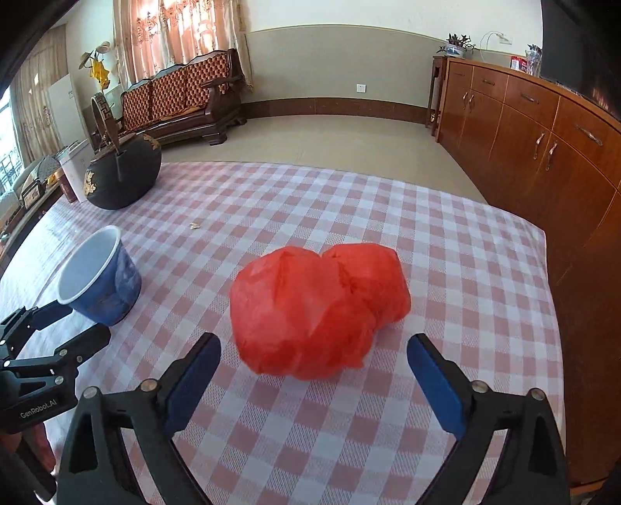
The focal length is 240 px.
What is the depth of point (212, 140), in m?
1.605
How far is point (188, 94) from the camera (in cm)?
165.3
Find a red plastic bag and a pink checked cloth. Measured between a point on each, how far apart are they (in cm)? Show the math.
Red plastic bag: at (307, 314), depth: about 9.1 cm
Pink checked cloth: at (361, 437), depth: about 10.1 cm
Offset in the image plane: about 7.6 cm
Depth offset = 10.1 - 9.1 = 1.0 cm
Total distance = sqrt(offset in the image plane^2 + depth offset^2) = sqrt(7.6^2 + 1.0^2) = 7.7 cm
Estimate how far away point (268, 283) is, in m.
0.103
